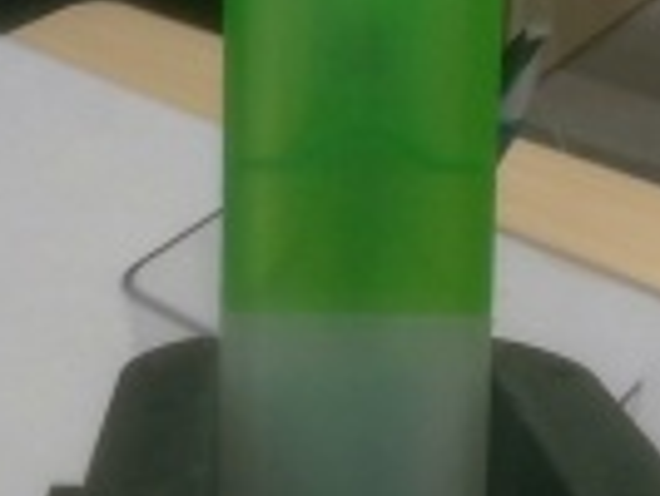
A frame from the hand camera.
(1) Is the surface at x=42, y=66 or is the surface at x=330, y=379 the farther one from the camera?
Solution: the surface at x=42, y=66
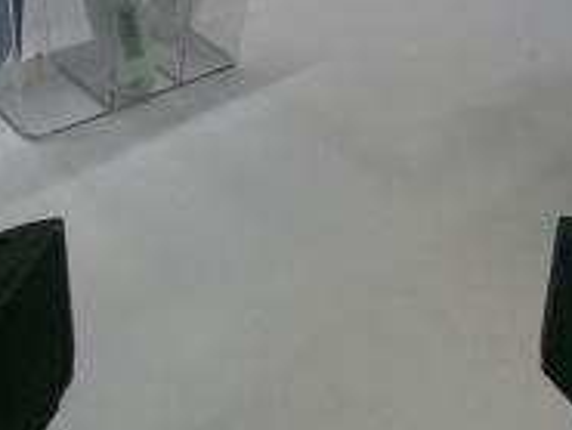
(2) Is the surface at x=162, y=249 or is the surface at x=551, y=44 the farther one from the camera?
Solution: the surface at x=551, y=44
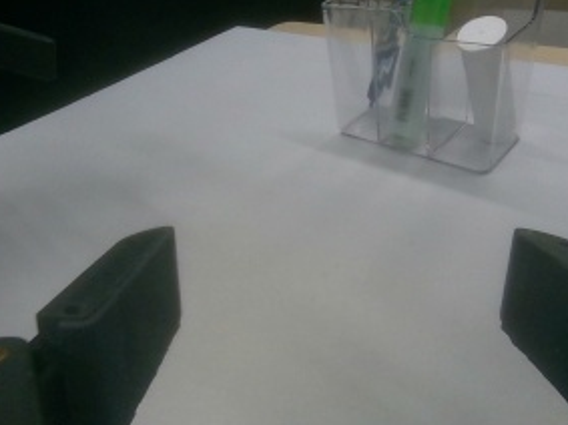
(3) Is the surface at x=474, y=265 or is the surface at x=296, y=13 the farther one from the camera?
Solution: the surface at x=296, y=13
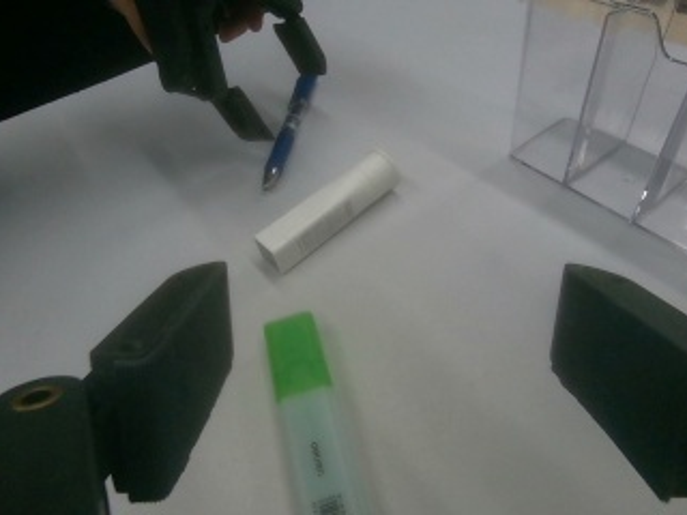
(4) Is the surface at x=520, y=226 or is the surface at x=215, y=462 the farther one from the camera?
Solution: the surface at x=520, y=226
